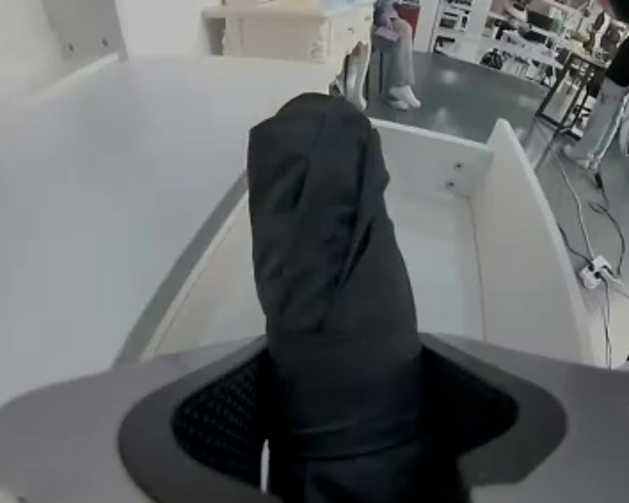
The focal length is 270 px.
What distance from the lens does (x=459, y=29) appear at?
273.8cm

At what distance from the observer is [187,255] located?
5.27 inches

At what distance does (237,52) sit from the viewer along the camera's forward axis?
0.795m

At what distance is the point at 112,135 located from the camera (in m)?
0.197

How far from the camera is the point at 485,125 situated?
1844mm

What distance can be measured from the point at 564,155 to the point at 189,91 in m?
2.763

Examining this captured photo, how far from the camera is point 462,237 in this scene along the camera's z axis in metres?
0.293

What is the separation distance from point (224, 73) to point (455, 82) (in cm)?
317.9

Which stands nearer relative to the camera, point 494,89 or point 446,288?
point 446,288

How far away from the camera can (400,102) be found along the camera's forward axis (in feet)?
5.705

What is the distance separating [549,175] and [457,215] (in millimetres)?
2010

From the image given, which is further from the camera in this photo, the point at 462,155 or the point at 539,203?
the point at 462,155

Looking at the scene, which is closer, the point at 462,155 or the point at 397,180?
the point at 462,155

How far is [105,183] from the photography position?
0.161 meters

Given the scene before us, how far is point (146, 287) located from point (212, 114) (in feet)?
0.547

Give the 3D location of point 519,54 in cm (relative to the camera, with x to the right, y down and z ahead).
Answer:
(308.0, -289.7, 262.6)

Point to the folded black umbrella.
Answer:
(320, 239)

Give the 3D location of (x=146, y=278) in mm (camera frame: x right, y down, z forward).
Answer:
(-81, 15, 121)
